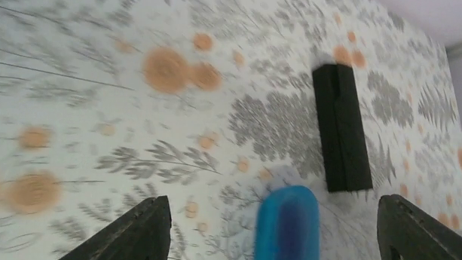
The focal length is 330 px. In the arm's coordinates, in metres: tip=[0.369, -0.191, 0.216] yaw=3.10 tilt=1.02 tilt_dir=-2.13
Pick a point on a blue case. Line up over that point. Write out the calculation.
Blue case: pixel (286, 237)
Going straight down, the gripper lands at: (105, 223)
Error right in the picture ≈ 0.153 m
Error up in the picture ≈ -0.011 m
Picture right, in the arm's axes = (cos(yaw), sin(yaw)) = (cos(3.10), sin(3.10)) = (-0.999, 0.042)
Picture up, in the arm's axes = (-sin(yaw), cos(yaw)) = (-0.042, -0.999)
Move = error right * picture right + error up * picture up = 0.153 * (-0.999, 0.042) + (-0.011) * (-0.042, -0.999) = (-0.152, 0.017) m
New position = tip + move = (0.369, -0.191) + (-0.152, 0.017) = (0.217, -0.174) m
Distance to move = sqrt((-0.152)^2 + 0.017^2) = 0.153 m
Already lined up (within 0.02 m)? 0.153 >= 0.02, so no
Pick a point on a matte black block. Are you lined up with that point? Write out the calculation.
Matte black block: pixel (344, 152)
Going straight down, the gripper lands at: (105, 223)
Error right in the picture ≈ 0.240 m
Error up in the picture ≈ 0.081 m
Picture right, in the arm's axes = (cos(yaw), sin(yaw)) = (cos(3.10), sin(3.10)) = (-0.999, 0.042)
Picture up, in the arm's axes = (-sin(yaw), cos(yaw)) = (-0.042, -0.999)
Move = error right * picture right + error up * picture up = 0.240 * (-0.999, 0.042) + 0.081 * (-0.042, -0.999) = (-0.243, -0.071) m
New position = tip + move = (0.369, -0.191) + (-0.243, -0.071) = (0.126, -0.262) m
Distance to move = sqrt((-0.243)^2 + (-0.071)^2) = 0.253 m
Lined up (within 0.02 m)? 0.253 >= 0.02, so no
